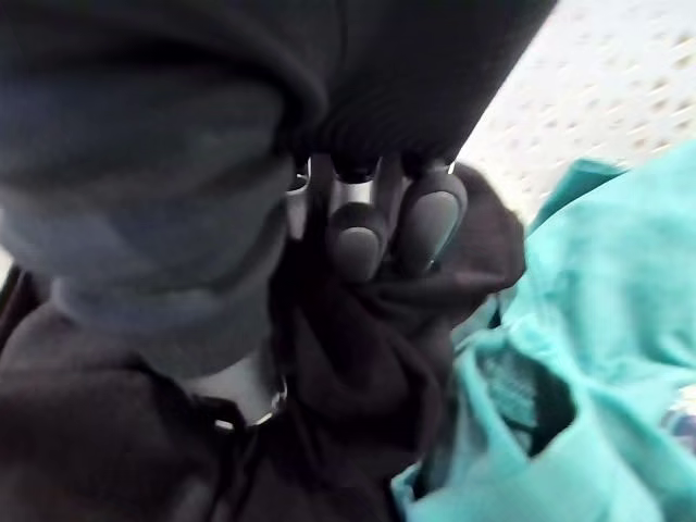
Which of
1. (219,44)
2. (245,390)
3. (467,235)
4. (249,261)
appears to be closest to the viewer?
(219,44)

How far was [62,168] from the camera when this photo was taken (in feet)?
0.15

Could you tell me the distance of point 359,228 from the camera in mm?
86

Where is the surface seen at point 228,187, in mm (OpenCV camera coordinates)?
(-17, -14, 53)

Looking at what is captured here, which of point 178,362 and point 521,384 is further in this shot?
point 521,384

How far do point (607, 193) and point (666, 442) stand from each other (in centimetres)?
10.7

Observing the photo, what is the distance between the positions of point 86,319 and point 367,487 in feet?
0.29

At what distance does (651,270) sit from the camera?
0.14m

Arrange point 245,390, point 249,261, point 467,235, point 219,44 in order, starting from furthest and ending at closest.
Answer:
point 467,235 > point 245,390 > point 249,261 > point 219,44

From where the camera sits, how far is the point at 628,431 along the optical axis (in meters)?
0.11

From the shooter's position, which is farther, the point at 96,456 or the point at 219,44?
the point at 96,456

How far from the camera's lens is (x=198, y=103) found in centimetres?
4.4

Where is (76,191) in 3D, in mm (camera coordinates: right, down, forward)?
(-37, -12, 46)

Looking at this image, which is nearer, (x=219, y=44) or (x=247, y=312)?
(x=219, y=44)

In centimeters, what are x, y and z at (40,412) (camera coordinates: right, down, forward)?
(-7.2, 3.4, 7.9)

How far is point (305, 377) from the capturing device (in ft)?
0.33

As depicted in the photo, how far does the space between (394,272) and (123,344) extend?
0.08 m

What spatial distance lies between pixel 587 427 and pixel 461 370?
0.04 metres

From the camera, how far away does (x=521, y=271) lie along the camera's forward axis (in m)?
0.12

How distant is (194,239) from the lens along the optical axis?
2.15 inches

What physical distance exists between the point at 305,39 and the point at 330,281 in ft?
0.23

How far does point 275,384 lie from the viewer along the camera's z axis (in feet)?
0.33

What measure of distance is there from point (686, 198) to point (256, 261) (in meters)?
0.19
